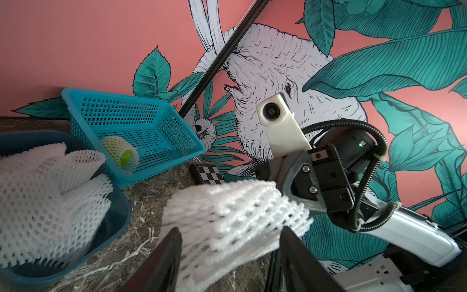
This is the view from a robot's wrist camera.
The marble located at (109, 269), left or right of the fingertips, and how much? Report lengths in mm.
221 mm to the left
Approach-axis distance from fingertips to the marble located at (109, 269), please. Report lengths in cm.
10.8 cm
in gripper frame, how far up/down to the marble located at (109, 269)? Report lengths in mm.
245 mm down
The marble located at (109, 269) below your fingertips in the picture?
yes
